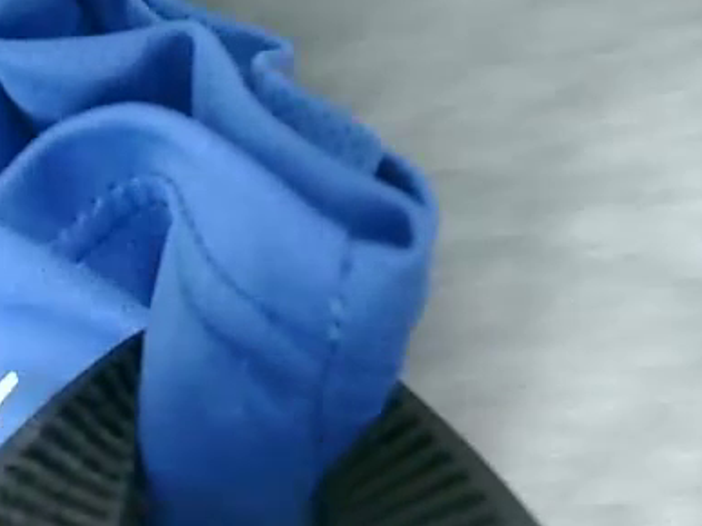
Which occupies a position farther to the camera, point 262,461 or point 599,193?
point 599,193

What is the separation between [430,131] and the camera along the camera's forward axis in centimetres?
15.5

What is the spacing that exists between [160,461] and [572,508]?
0.103 meters

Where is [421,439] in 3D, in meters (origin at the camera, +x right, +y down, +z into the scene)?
(0.009, 0.022, 0.104)

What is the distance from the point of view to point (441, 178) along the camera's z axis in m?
0.157

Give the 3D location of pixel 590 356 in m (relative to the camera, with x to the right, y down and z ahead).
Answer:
(0.046, 0.018, 0.165)

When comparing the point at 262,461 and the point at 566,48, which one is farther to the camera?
the point at 566,48

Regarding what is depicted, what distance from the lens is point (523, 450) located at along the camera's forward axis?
17.2 centimetres

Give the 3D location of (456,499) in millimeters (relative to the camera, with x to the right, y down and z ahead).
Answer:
(12, 26, 94)

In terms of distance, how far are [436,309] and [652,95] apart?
0.055 m

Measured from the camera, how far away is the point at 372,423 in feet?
0.351

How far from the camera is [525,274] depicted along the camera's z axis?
6.33 inches

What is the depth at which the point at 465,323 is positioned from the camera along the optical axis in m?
0.165

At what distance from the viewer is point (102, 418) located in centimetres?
10.4

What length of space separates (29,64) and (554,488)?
129 mm

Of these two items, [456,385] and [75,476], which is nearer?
[75,476]

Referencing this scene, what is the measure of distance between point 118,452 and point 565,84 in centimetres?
10.0

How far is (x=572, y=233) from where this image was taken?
0.518 ft

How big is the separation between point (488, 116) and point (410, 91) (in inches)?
0.59

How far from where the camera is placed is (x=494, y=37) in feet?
0.489
